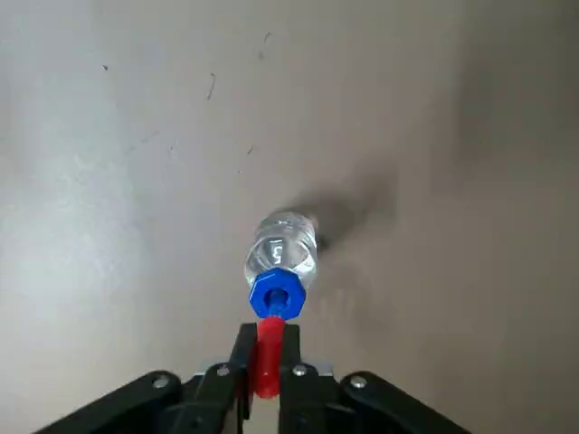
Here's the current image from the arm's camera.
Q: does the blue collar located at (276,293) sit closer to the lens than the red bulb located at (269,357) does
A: no
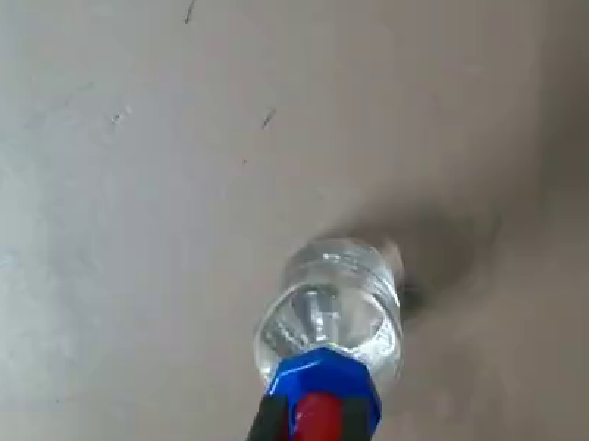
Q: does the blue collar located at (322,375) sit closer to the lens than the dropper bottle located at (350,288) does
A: yes
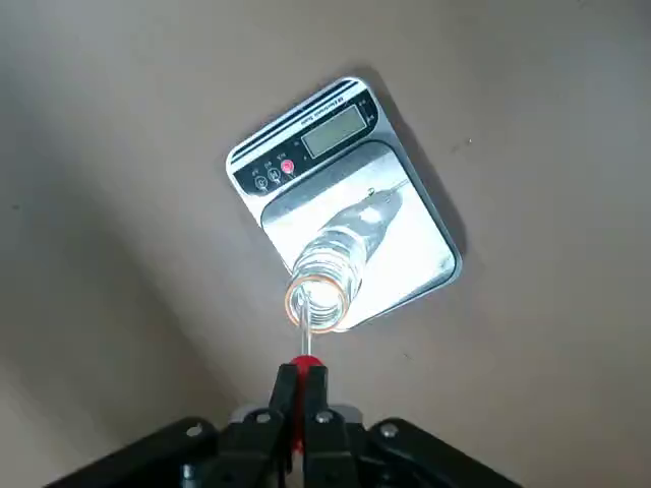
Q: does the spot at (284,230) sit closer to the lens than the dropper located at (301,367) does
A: no
